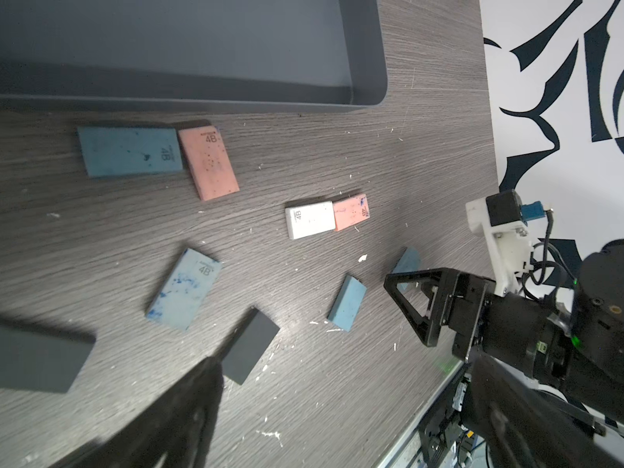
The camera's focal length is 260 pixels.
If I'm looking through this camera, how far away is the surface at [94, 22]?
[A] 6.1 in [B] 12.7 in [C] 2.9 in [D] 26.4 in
[A]
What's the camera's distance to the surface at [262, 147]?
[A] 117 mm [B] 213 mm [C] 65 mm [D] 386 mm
[B]
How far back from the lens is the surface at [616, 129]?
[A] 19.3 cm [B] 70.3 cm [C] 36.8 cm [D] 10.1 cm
[C]
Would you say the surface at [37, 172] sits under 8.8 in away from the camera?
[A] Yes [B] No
[A]
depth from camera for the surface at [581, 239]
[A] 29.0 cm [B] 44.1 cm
[B]
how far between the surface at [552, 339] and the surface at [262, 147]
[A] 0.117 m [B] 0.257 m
[B]
